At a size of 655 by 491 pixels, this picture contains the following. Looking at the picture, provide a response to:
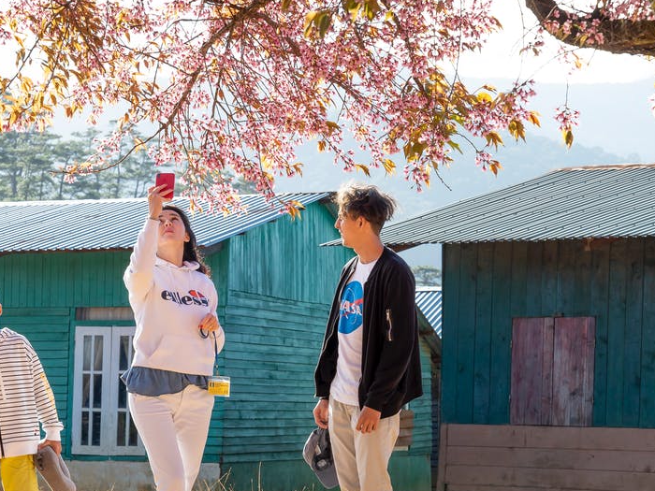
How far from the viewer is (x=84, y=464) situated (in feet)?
52.5

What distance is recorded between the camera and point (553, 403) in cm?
1438

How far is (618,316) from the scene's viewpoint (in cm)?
1415

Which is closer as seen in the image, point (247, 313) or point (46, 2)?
point (46, 2)

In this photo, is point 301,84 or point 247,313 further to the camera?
point 247,313

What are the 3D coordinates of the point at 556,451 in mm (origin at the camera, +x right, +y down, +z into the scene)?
(2474, 2232, 14221)

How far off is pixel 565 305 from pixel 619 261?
75cm

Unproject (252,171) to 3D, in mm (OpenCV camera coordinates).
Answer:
(-490, -481, 8418)

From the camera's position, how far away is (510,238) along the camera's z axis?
1376 centimetres

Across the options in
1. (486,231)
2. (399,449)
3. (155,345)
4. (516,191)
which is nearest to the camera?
(155,345)

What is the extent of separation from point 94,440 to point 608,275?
21.7ft

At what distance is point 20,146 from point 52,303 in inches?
2055

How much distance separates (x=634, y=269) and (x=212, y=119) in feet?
23.5

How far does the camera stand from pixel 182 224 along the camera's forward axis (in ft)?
20.0

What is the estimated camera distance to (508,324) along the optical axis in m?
14.7

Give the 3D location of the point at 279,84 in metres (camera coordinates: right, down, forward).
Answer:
(-0.31, -1.03, 8.30)

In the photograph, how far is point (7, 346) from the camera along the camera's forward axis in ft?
19.9

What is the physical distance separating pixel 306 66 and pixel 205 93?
85cm

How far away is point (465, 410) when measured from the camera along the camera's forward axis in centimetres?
1480

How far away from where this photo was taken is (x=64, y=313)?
1636 centimetres

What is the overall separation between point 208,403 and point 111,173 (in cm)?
6660

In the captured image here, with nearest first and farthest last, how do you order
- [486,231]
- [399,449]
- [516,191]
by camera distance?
1. [486,231]
2. [516,191]
3. [399,449]

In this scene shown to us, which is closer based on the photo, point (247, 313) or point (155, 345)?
point (155, 345)
